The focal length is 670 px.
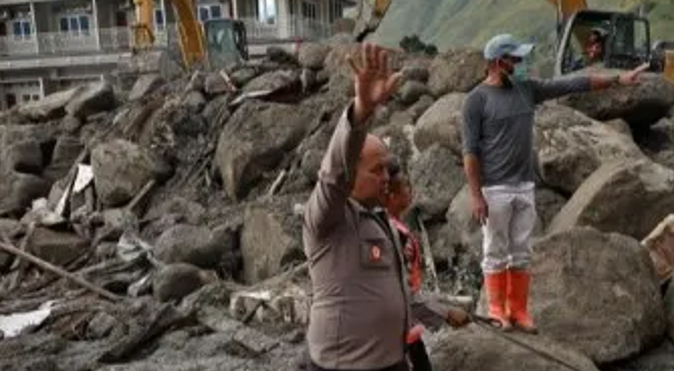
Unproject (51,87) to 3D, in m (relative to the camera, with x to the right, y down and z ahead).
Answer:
(-12.61, -4.41, 31.72)

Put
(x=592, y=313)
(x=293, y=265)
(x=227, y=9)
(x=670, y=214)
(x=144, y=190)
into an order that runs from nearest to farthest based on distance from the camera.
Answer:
(x=592, y=313), (x=670, y=214), (x=293, y=265), (x=144, y=190), (x=227, y=9)

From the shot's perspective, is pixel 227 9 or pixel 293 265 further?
pixel 227 9

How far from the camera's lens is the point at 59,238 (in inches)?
381

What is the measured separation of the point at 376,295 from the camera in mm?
2605

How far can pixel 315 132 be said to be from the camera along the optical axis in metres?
10.2

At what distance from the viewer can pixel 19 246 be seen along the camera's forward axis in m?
9.80

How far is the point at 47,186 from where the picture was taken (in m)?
12.5

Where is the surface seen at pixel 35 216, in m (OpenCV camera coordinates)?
(-4.51, 0.47, 10.78)

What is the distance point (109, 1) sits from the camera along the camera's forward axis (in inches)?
1201

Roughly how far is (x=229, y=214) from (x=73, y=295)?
7.11ft

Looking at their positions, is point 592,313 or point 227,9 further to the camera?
point 227,9

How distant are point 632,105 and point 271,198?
4869 mm

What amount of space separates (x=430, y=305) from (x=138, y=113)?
10.8m

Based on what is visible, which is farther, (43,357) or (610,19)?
(610,19)

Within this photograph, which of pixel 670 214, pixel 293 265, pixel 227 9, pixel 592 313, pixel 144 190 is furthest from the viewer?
pixel 227 9

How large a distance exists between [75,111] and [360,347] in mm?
13516

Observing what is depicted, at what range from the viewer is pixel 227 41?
59.3 ft

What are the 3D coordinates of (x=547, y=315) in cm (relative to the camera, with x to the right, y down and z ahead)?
(145, 89, 444)

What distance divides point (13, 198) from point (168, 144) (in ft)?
8.85

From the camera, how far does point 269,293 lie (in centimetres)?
659

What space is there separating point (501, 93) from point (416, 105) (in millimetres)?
5191

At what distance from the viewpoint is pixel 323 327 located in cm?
261
